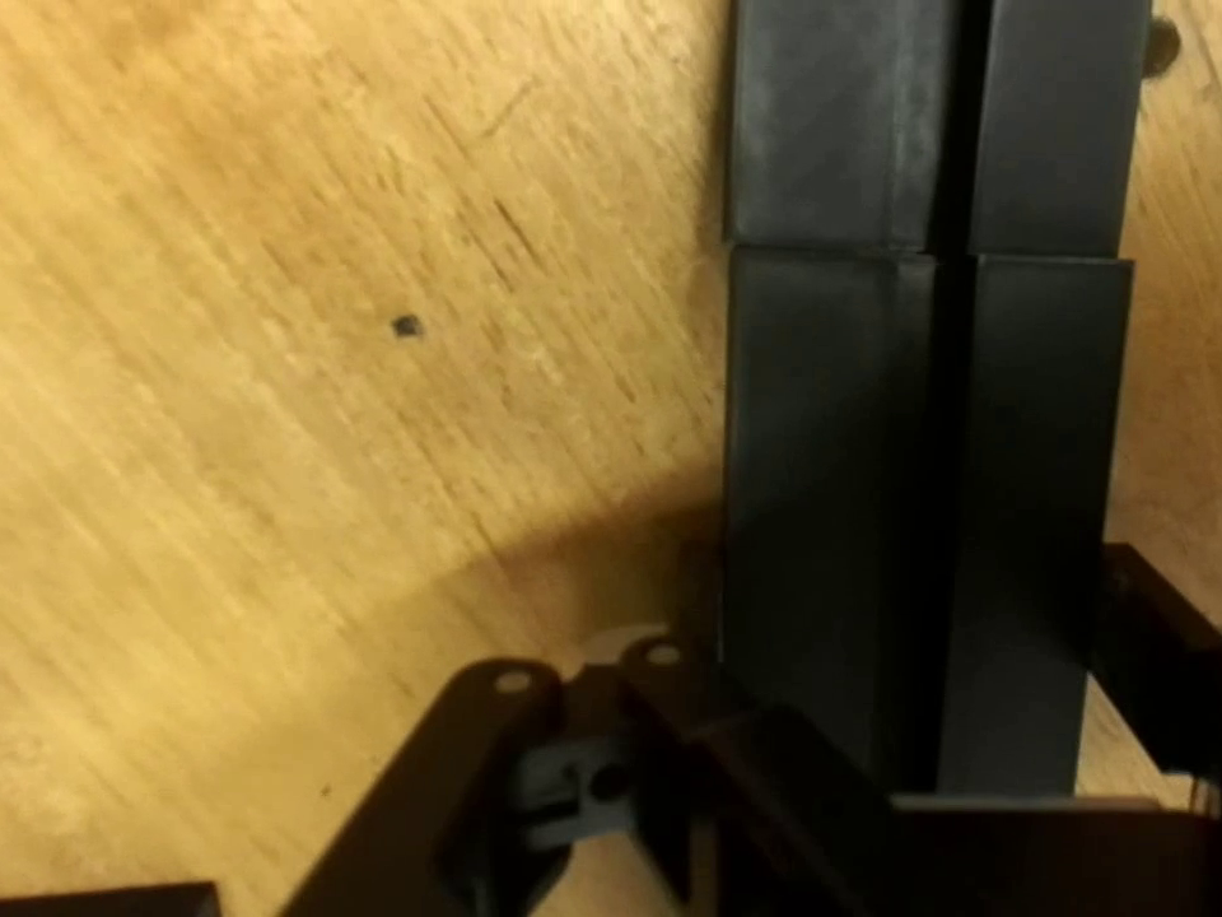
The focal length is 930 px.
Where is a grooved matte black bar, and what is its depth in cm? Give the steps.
Location: (1067, 42)
Endpoints: (981, 118), (1132, 134)
Size in the image = sqrt((1132 - 981)**2 + (134 - 118)**2) = 152 px
True size ~ 2.5 cm
Distance = focal length * true size / size in the image = 930 * 2.5 / 152 = 15.3 cm
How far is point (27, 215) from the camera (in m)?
0.14
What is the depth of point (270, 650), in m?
0.17
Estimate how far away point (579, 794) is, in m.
0.11
